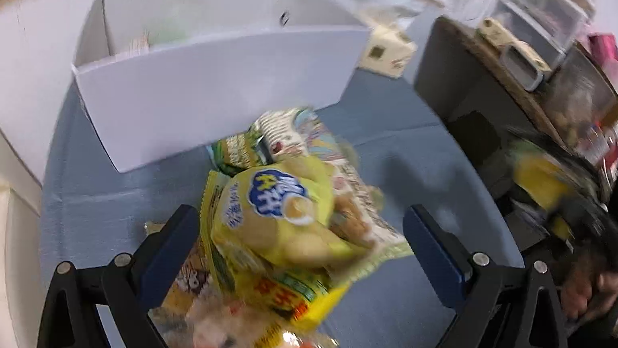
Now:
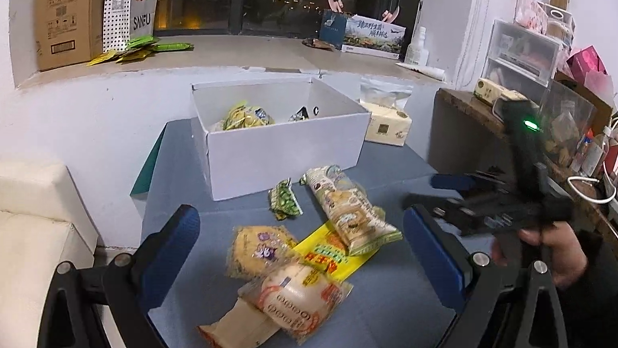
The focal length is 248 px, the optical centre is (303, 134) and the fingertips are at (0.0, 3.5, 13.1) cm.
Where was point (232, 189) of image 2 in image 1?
[139, 152]
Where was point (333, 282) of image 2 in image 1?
[305, 337]
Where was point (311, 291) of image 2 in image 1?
out of view
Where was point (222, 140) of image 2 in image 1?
[105, 77]
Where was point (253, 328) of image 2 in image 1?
out of view
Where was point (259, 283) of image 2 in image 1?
[188, 334]
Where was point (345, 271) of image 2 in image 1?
[323, 305]
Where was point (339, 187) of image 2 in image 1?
[315, 151]
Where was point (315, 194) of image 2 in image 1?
[272, 162]
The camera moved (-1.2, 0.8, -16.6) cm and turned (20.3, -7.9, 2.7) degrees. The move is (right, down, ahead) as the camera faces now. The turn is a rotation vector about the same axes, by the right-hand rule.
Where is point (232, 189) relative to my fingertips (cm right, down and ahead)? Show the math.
Same point in image 1: (139, 152)
Lens distortion: large, but it mostly cancels out here
With the camera's turn undone = (139, 152) rotated by (-20.3, 7.9, -2.7) degrees = (175, 249)
Shift in y = 249 - 189 = 60 px
Pixels from centre = 249 - 134 = 115 px
Depth = (focal length * move down - pixels from centre * move ahead) / shift = (248 * 0.8 - 115 * (-16.6)) / 60 = (198.4 - (-1909)) / 60 = 2107.4 / 60 = 35.1 cm
Right of the camera ~ -10.5 cm
Down from the camera ~ 8.1 cm
Offset = (right, down, depth) - fingertips = (-10.5, 8.1, 35.1) - (0.0, 3.5, 13.1) = (-10.5, 4.6, 22.0) cm
Between the fingers? no
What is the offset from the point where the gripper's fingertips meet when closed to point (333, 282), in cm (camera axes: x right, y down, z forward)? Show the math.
Same point in image 1: (305, 337)
Lens distortion: too large to triangulate
Estimated depth ~ 22.5 cm
Right of the camera ~ 3.2 cm
Down from the camera ~ 15.4 cm
Offset = (right, down, depth) - fingertips = (3.2, 15.4, 22.5) - (0.0, 3.5, 13.1) = (3.2, 11.9, 9.4) cm
Between the fingers? no
